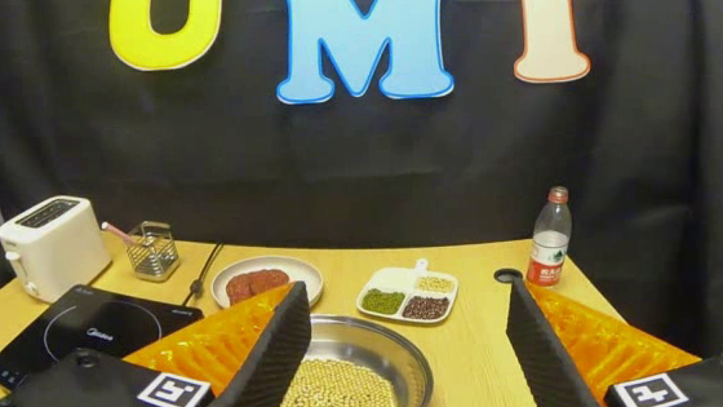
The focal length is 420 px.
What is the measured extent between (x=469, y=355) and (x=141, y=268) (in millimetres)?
619

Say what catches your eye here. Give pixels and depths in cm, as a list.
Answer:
- pot (349, 401): 49.5 cm

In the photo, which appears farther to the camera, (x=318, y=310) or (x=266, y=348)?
(x=318, y=310)

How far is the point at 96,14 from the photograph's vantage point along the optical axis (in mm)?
720

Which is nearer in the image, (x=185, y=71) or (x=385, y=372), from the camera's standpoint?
(x=385, y=372)

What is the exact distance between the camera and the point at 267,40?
74.1cm

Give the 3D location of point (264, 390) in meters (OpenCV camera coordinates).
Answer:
(-0.027, 0.059, 0.101)

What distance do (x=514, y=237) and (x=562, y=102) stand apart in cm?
35.4

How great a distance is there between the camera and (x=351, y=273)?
808 mm

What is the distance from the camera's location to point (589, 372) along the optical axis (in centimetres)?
8.5

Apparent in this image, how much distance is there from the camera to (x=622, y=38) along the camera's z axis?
2.221 ft

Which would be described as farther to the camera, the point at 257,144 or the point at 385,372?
the point at 257,144

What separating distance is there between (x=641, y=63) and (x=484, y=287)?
609 mm

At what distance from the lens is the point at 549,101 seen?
29.94 inches

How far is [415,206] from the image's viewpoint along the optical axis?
34.32 inches

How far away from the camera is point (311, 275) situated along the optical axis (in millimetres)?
769

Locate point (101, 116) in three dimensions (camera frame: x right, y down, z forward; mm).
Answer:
(-619, -188, 820)

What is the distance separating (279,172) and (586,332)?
79.6cm
